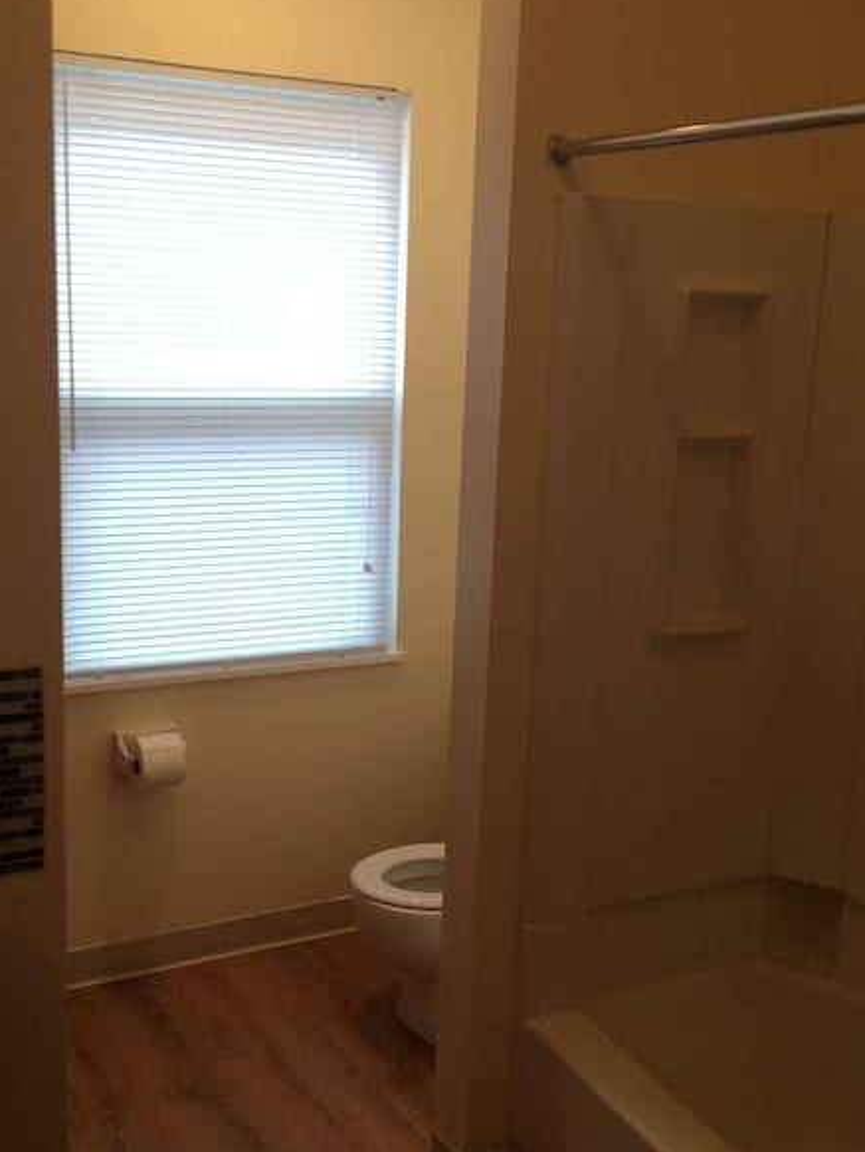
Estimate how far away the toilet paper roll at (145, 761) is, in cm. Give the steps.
Endpoints: (113, 757), (187, 757)
Physical size ≈ 18.1 cm
Size in pixels = 187 − 113 = 74 px
Focal length ≈ 1370 px
Depth = focal length × physical size ÷ size in pixels = 1370 × 18.1 ÷ 74 = 335.1 cm
